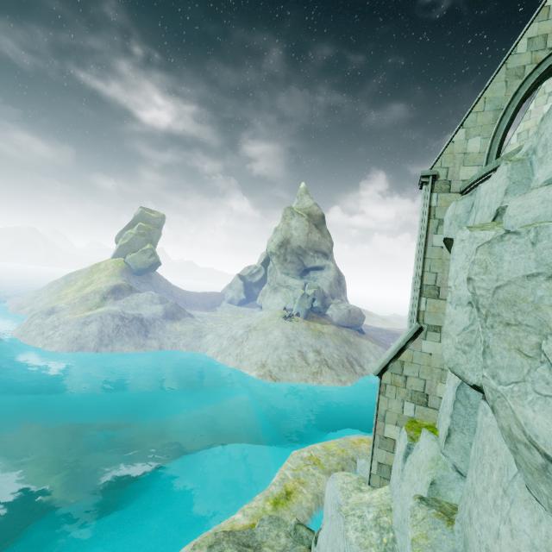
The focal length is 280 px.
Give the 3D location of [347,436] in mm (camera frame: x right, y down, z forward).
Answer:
(5656, 12785, 21938)

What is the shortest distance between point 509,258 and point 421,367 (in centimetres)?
697

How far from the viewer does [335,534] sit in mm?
6773

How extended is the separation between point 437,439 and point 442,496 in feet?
3.22

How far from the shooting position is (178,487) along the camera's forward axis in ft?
54.1

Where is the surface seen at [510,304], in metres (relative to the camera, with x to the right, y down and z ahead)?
(2.25, 0.27, 2.65)

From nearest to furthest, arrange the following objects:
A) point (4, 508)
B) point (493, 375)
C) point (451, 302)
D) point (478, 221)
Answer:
1. point (493, 375)
2. point (451, 302)
3. point (478, 221)
4. point (4, 508)

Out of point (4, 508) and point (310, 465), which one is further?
point (4, 508)

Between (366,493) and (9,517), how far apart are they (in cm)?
2761

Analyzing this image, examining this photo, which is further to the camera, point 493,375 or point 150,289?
point 150,289

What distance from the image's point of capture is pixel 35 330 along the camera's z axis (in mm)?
36500

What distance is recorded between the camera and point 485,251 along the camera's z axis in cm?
289

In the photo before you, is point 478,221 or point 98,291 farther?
point 98,291

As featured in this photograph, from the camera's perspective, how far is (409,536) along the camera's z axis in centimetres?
427

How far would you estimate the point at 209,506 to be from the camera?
1488 cm

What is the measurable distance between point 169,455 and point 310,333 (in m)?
22.4

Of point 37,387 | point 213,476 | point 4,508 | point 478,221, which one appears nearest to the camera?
point 478,221

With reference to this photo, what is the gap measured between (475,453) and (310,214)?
54789 mm

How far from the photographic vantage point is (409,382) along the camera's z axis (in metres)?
8.59

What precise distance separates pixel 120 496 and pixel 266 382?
54.2 ft

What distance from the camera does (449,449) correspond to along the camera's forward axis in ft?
17.6

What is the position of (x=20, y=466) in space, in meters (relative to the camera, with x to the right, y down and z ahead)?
(-21.60, 16.06, 23.31)

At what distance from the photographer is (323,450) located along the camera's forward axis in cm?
1909
